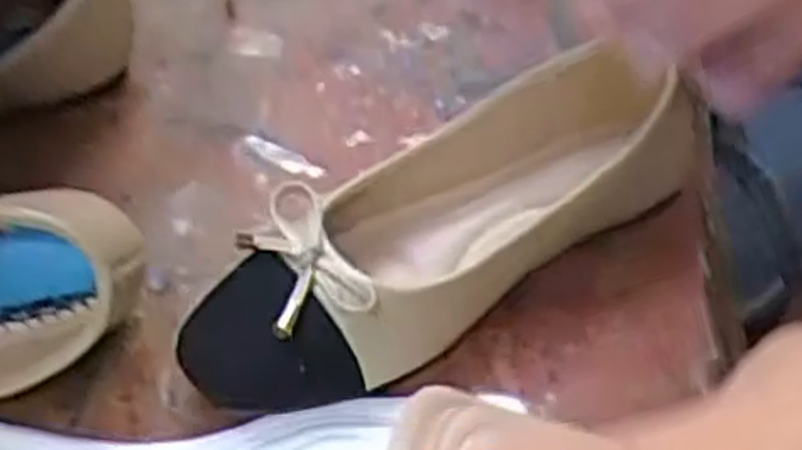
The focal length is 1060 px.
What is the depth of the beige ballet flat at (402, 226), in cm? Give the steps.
Endpoints: (177, 360), (693, 118)
Actual span ≈ 23.4 cm
Apparent span = √((693 − 177)² + (360 − 118)²) = 570 px
Distance = focal length × actual span ÷ apparent span = 1060 × 23.4 ÷ 570 = 43.5 cm
